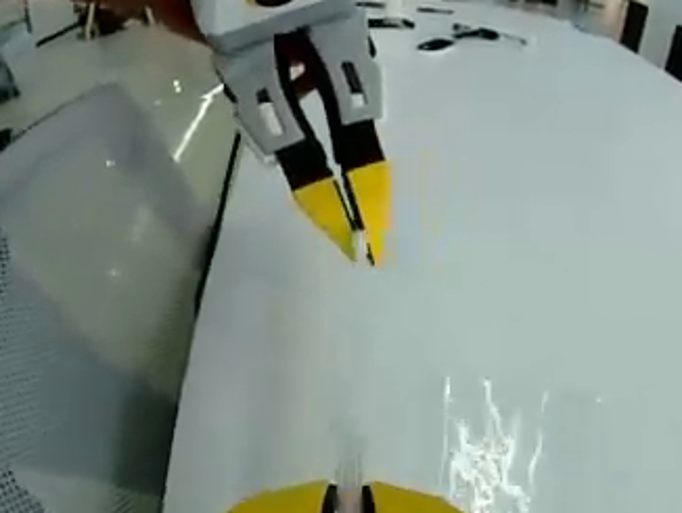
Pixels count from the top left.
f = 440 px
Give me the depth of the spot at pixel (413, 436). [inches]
10 inches.
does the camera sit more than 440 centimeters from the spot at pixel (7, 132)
No.
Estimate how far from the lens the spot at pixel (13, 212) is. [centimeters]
22 centimeters.
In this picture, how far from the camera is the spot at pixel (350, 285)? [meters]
0.33 meters.
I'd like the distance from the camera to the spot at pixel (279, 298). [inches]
13 inches.
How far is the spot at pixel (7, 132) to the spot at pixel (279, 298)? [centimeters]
318 centimeters.
